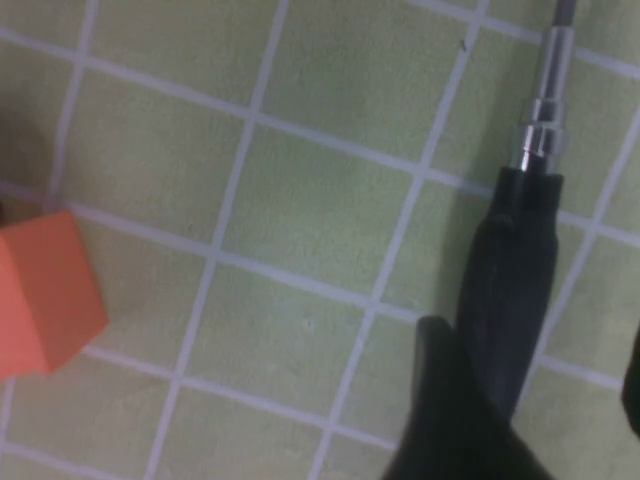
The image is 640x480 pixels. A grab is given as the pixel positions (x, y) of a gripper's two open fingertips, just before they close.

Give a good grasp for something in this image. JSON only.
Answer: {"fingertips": [[427, 217], [592, 233]]}

